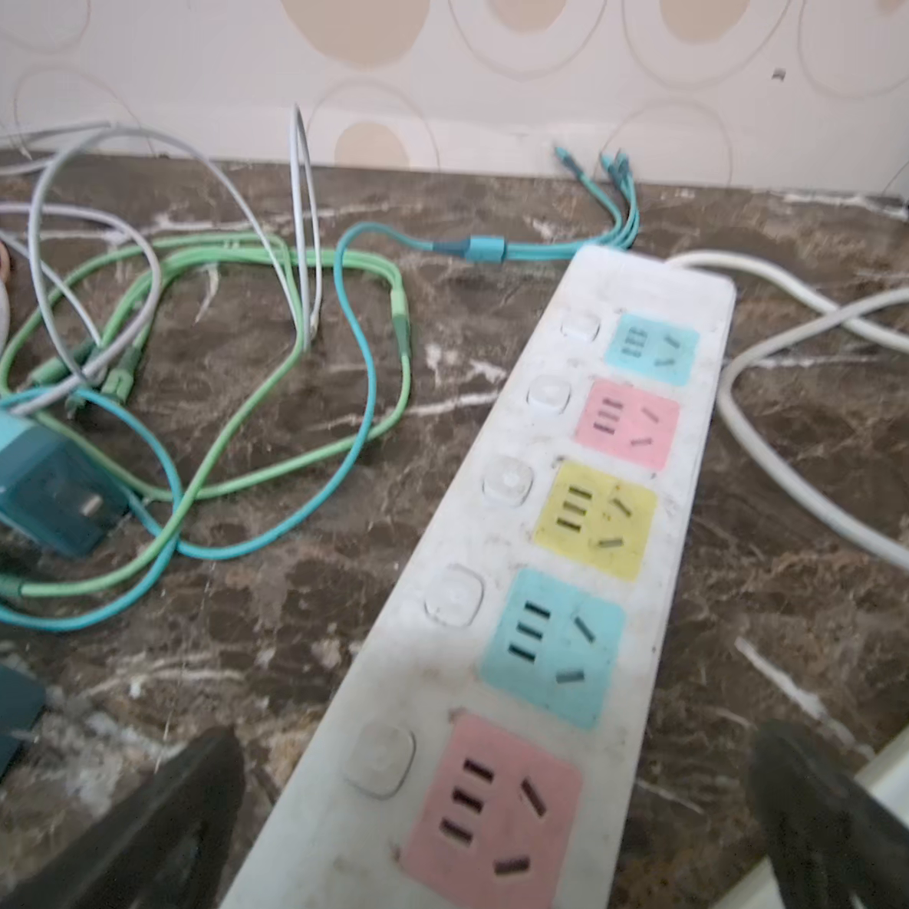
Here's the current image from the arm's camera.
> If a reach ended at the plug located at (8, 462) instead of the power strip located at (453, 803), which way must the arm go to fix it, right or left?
Right.
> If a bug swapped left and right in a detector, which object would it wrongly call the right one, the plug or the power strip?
The plug.
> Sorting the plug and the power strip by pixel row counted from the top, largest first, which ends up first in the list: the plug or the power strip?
The power strip.
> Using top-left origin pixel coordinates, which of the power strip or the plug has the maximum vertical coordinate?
The power strip.
